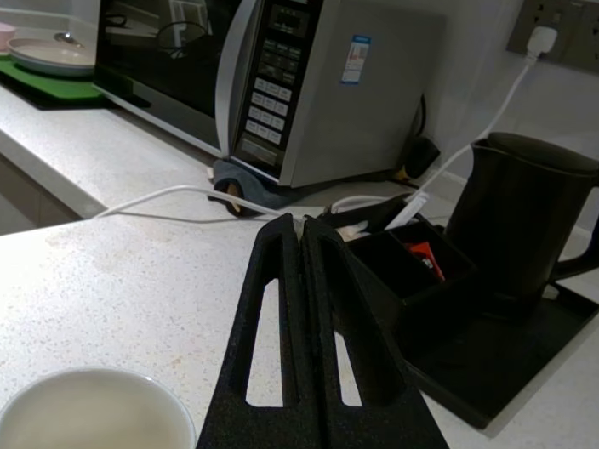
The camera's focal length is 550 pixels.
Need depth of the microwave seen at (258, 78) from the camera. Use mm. Roughly 761 millimetres from the viewpoint.
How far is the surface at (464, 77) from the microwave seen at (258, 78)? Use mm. 382 millimetres
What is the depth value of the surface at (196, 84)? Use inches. About 33.1 inches.
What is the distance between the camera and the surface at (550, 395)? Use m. I'd estimate 0.539 metres.
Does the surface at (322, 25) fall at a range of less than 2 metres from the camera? yes
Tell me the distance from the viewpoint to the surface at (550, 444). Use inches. Its depth is about 18.7 inches.
